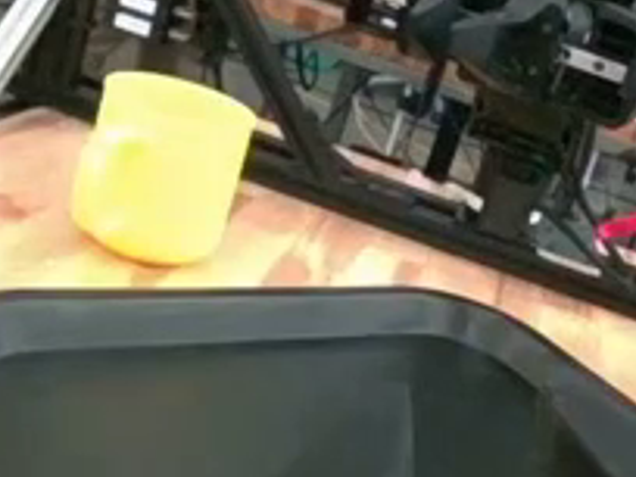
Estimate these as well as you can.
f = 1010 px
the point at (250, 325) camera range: 539 mm
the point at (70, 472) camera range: 392 mm
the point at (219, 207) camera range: 596 mm
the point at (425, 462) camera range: 467 mm
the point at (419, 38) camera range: 536 mm
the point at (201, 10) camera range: 795 mm
